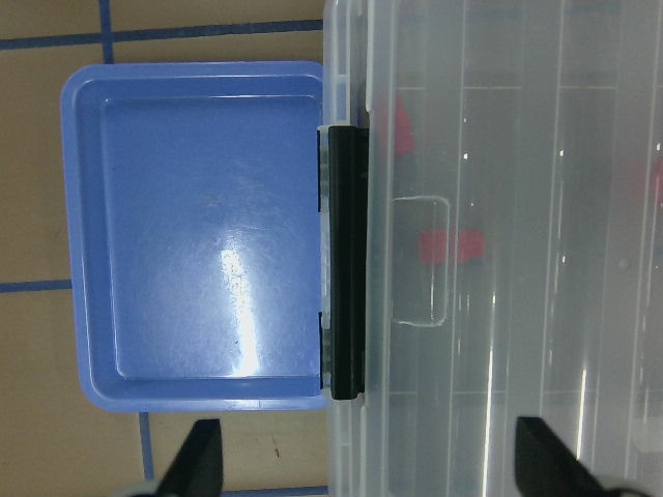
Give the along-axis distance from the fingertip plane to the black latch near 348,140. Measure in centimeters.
15.5 cm
